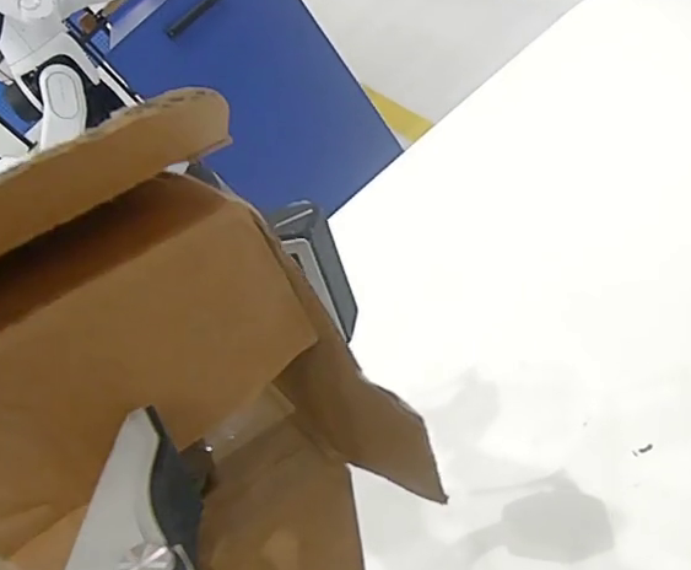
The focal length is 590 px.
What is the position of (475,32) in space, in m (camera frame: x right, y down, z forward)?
(0.563, -1.033, 2.524)

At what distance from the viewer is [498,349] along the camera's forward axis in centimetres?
43.7

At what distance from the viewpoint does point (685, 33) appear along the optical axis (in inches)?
22.11

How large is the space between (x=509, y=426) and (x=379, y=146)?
1.332 metres

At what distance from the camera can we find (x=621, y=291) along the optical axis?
1.331 feet

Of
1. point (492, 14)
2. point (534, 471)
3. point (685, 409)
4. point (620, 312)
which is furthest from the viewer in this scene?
point (492, 14)

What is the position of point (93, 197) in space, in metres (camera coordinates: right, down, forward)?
(-0.043, -0.015, 0.114)

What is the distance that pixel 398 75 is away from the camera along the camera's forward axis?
8.744ft

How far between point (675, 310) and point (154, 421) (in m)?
0.362

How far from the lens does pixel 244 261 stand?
135mm

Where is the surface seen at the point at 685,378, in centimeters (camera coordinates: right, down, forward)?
(21.3, 5.5, 33.4)

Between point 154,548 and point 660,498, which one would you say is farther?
point 660,498

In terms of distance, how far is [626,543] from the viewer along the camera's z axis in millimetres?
291

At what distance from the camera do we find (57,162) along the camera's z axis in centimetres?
10.7

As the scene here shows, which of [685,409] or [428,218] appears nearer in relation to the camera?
[685,409]

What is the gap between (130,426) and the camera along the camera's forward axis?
121 millimetres

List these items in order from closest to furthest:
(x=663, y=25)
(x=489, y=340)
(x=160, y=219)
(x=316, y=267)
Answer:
(x=160, y=219)
(x=316, y=267)
(x=489, y=340)
(x=663, y=25)

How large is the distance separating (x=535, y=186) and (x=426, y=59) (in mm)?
2260

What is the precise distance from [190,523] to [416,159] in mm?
621

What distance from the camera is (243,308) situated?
136 mm

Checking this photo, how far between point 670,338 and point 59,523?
1.184ft

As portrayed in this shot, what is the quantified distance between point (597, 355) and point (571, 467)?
8.5cm

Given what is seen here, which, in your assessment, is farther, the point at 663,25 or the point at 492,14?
the point at 492,14
